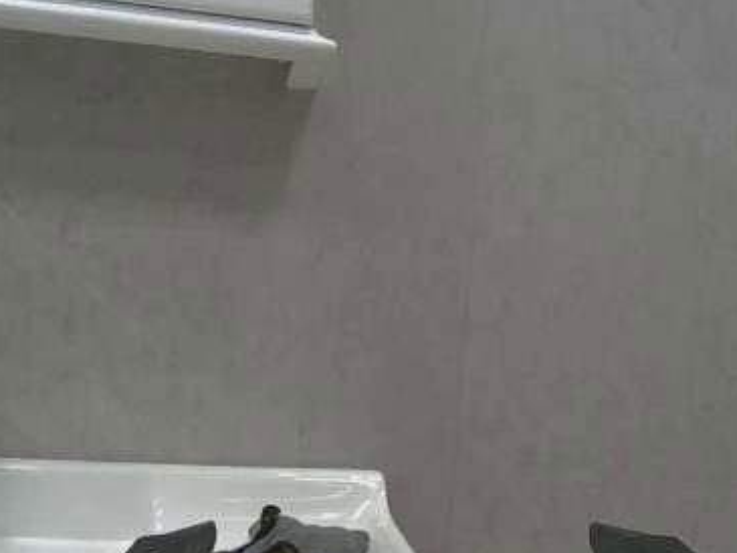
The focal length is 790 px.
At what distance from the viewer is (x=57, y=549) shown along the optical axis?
66.1 cm

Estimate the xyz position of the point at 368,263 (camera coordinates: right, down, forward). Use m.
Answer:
(-0.001, -0.011, 0.766)

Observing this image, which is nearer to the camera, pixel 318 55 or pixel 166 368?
pixel 318 55

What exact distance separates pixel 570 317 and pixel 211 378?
364mm

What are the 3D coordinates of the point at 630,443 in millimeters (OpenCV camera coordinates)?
(276, 175, 812)

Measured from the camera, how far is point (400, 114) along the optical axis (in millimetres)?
771

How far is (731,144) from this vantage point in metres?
0.830

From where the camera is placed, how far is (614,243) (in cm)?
80.9

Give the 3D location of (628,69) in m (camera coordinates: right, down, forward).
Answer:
(0.261, -0.206, 0.812)

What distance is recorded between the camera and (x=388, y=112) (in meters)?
0.769

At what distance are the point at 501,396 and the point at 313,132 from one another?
32.0cm

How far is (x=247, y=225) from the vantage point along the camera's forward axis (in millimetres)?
744

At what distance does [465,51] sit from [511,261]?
0.682 feet

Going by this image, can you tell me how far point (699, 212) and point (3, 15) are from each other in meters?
0.667

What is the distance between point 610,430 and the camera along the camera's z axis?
2.656 ft

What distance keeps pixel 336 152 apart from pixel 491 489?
1.221 ft

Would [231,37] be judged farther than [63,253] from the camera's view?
No

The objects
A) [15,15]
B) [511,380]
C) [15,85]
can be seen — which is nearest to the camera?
[15,15]

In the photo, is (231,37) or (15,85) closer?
(231,37)

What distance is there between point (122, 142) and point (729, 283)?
625 mm

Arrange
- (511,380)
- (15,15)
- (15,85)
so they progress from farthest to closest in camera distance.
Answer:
(511,380) > (15,85) > (15,15)

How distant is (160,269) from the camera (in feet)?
2.391

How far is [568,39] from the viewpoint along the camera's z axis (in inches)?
31.53
